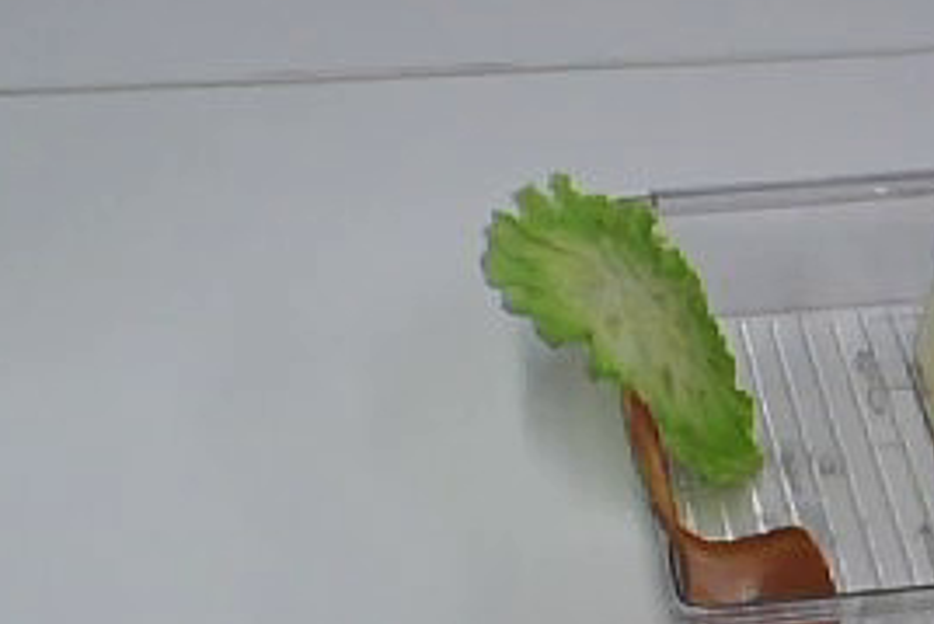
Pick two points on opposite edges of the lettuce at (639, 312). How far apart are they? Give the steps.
Physical size ≈ 10.6 cm
Edges: (516, 202), (755, 416)
Size in the image = √((755 - 516)² + (416 - 202)²) = 321 px
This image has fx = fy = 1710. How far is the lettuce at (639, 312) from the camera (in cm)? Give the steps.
Distance = focal length · physical size / size in the image = 1710 · 10.6 / 321 = 56.5 cm
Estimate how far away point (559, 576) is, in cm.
53.2
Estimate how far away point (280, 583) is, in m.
0.53
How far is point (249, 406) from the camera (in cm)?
57.8
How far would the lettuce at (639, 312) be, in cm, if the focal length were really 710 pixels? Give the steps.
Distance = focal length · physical size / size in the image = 710 · 10.6 / 321 = 23.4 cm
